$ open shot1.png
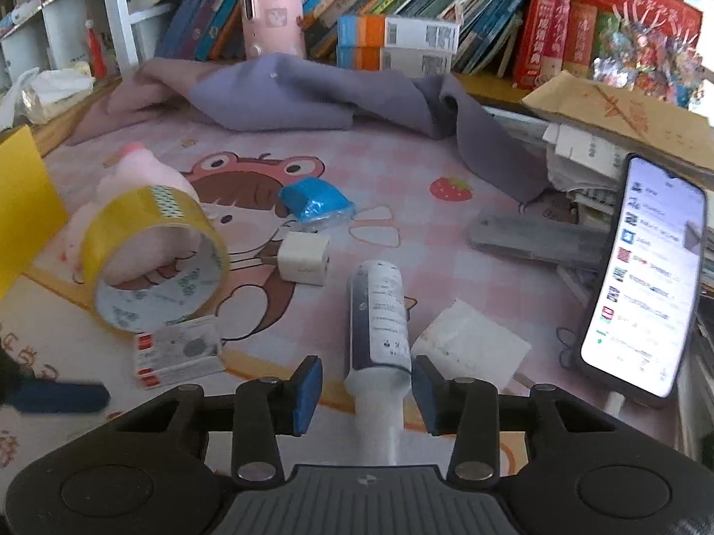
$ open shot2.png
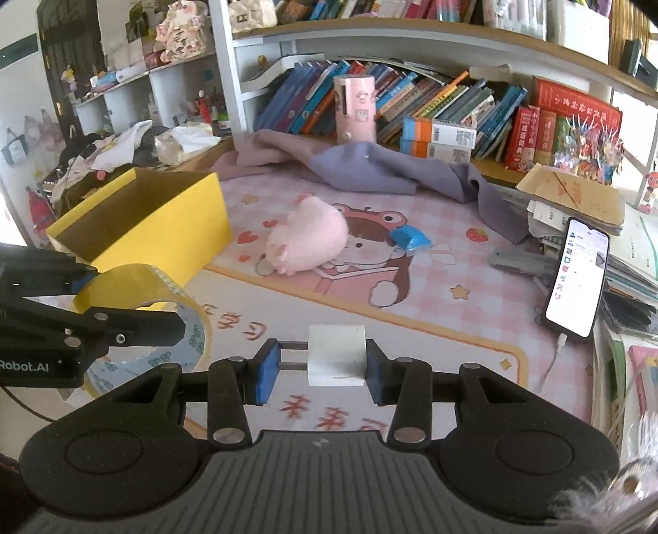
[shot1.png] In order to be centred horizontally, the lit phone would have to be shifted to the left.
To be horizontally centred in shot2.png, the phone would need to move left.
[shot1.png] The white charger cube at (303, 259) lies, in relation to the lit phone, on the left side of it in the image.
